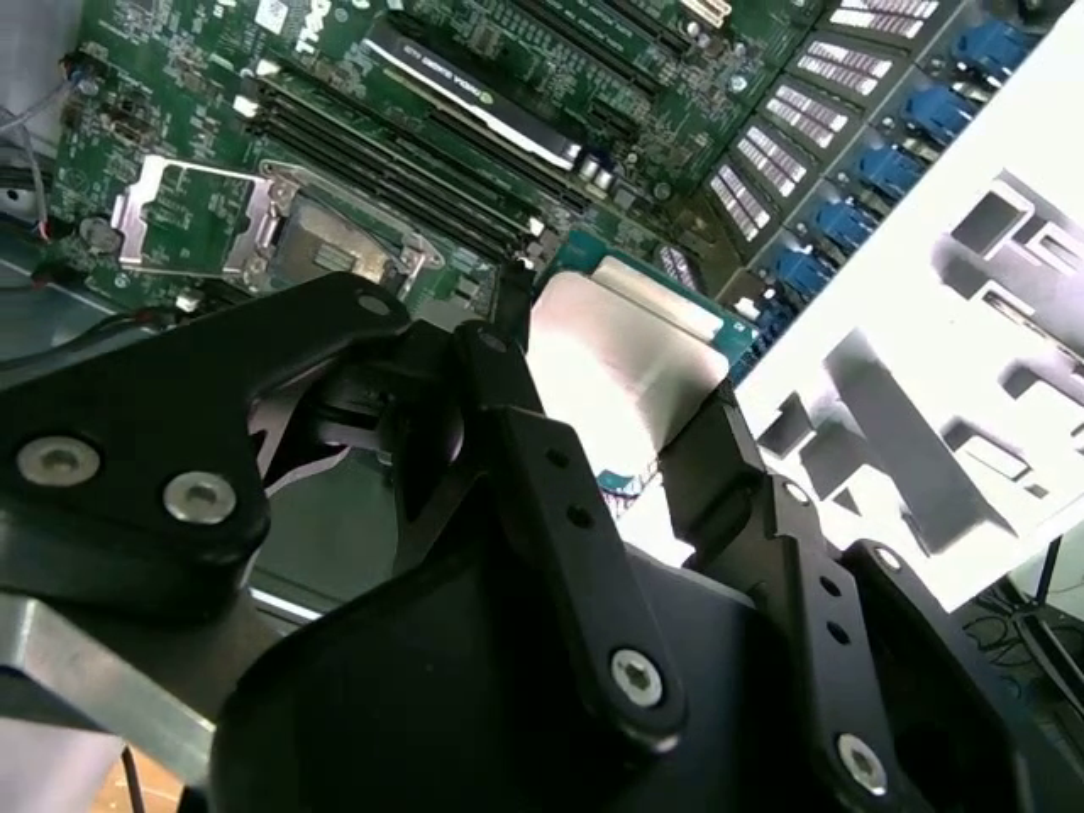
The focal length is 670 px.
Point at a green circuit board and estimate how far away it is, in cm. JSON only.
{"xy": [637, 80], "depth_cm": 30.0}
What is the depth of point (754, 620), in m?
0.090
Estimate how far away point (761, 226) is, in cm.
25.0
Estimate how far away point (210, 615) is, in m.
0.066
